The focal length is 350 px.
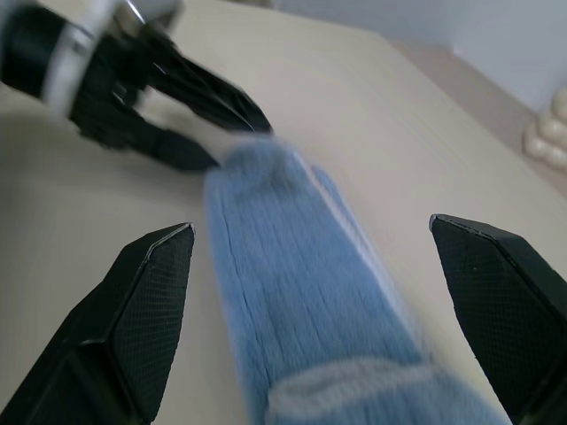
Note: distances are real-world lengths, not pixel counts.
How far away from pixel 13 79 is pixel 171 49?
8.1cm

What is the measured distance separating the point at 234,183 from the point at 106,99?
95 millimetres

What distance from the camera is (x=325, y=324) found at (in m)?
0.19

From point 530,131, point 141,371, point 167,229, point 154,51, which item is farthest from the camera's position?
point 530,131

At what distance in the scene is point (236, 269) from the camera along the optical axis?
204mm

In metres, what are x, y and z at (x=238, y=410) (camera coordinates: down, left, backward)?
(0.088, 0.018, -0.154)

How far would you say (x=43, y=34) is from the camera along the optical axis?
0.561 ft

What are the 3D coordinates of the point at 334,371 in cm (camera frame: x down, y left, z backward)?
(7.7, -2.7, -16.7)

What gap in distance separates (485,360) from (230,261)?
0.494 ft

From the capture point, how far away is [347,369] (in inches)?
6.66

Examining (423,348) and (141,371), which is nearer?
(141,371)

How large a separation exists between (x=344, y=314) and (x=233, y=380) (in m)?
0.07

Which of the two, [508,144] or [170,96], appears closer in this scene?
[170,96]

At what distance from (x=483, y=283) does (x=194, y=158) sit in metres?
0.19

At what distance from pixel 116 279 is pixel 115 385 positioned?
0.73 inches

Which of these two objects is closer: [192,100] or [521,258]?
[521,258]

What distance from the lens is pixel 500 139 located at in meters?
0.47

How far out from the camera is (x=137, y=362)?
6.5cm

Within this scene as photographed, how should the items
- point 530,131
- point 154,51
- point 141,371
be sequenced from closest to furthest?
point 141,371 < point 154,51 < point 530,131

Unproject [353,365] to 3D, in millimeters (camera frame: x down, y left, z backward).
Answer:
(76, -37, -172)

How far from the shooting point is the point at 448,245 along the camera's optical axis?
93 millimetres

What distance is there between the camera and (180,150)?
21.8 cm

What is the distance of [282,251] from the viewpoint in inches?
8.60
